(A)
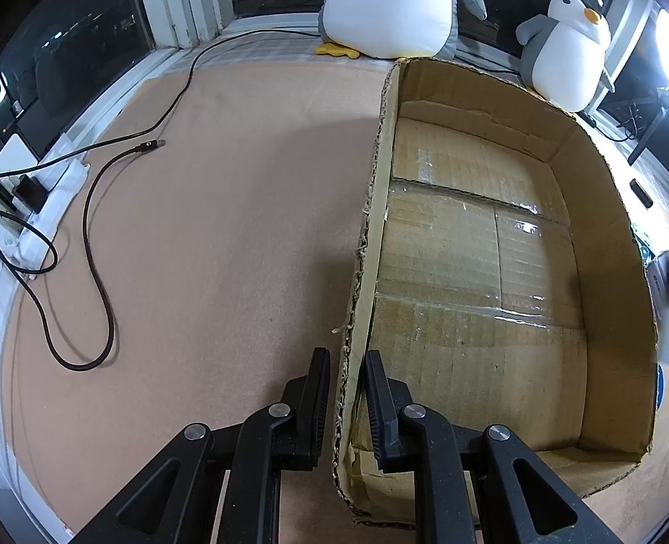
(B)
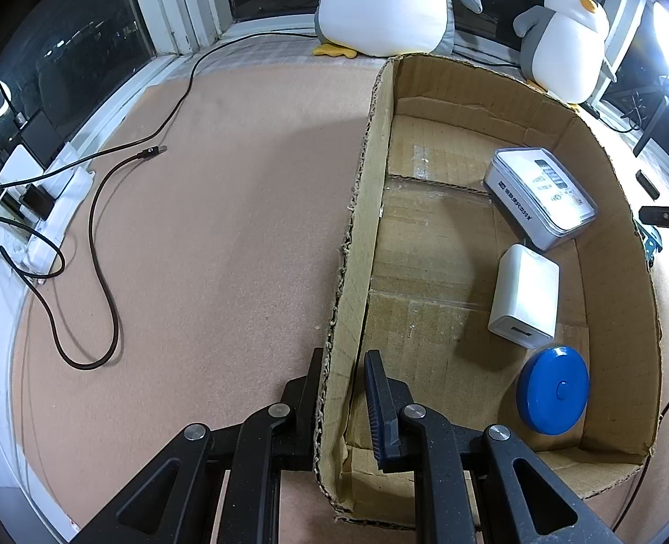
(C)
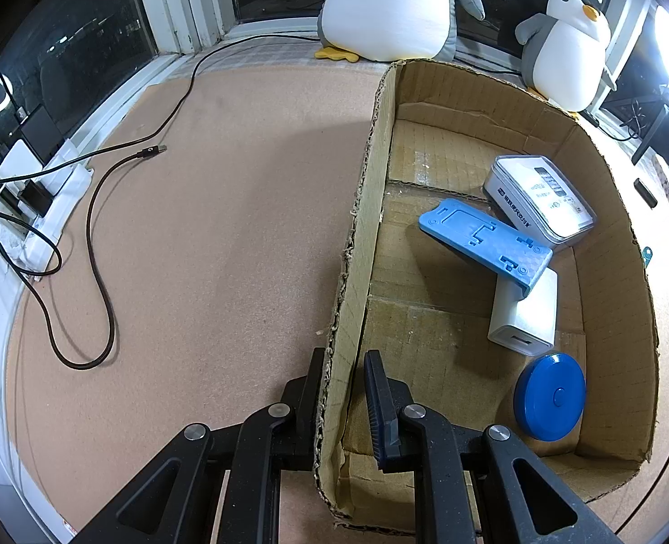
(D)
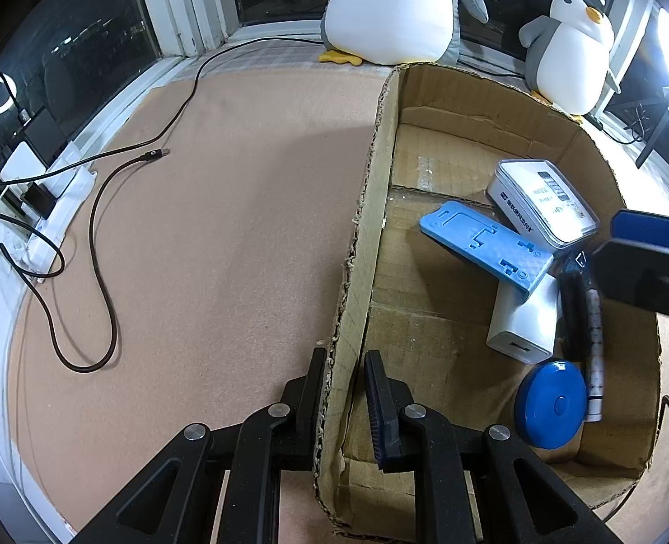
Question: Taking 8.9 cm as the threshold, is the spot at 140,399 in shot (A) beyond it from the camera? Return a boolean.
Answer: True

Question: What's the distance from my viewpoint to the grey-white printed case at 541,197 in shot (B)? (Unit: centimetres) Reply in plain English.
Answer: I'd say 13 cm.

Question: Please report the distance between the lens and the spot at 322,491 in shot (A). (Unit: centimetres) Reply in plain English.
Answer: Its depth is about 11 cm.

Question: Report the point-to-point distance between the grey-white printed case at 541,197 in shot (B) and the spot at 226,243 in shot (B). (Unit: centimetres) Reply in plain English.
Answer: That's roughly 20 cm.

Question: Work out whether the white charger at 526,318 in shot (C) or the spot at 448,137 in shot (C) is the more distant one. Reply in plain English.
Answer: The spot at 448,137 in shot (C) is the farther one.

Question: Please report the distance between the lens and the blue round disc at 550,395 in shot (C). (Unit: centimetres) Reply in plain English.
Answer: 10 cm from the camera.

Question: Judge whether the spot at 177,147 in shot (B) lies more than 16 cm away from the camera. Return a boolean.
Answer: True

